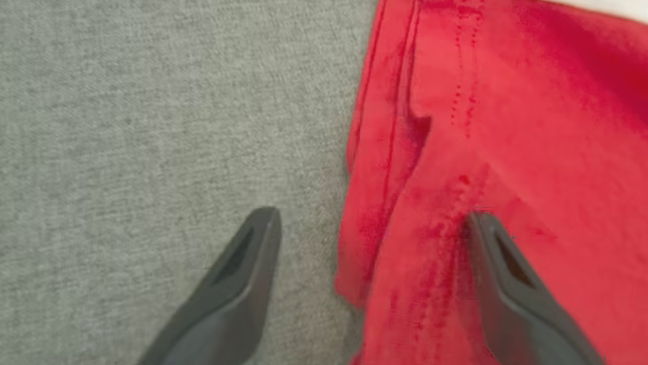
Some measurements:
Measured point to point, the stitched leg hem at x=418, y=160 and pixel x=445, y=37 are 43 mm apart.
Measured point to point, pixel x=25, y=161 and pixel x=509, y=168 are 123 mm apart.
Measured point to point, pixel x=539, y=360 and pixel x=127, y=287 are 88 mm apart.
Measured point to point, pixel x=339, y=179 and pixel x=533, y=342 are 67 mm apart.
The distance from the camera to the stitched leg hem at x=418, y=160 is 119 mm.
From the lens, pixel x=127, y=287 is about 108 mm away.
